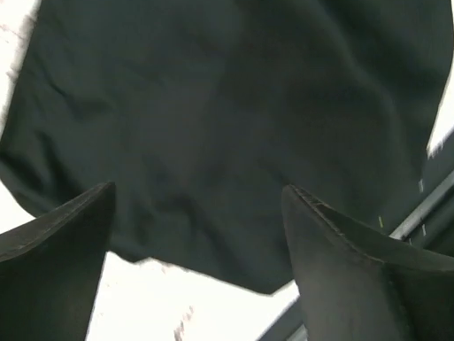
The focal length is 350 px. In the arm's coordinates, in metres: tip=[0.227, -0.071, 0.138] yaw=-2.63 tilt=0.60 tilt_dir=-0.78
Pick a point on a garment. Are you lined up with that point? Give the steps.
Garment: pixel (207, 69)
Spot straight below the gripper: (233, 125)
Error right in the image ~ -0.020 m
Error up in the image ~ 0.041 m
Image right, in the arm's axes = (cos(yaw), sin(yaw)) = (cos(-2.63), sin(-2.63)) = (-0.872, -0.490)
Image up, in the arm's axes = (-sin(yaw), cos(yaw)) = (0.490, -0.872)
Move = error right * image right + error up * image up = -0.020 * (-0.872, -0.490) + 0.041 * (0.490, -0.872) = (0.038, -0.026) m
Goal = tip + move = (0.227, -0.071) + (0.038, -0.026) = (0.265, -0.097) m
Length of the move = sqrt(0.038**2 + (-0.026)**2) = 0.046 m
Lined up (within 0.02 m)? 0.046 >= 0.02, so no
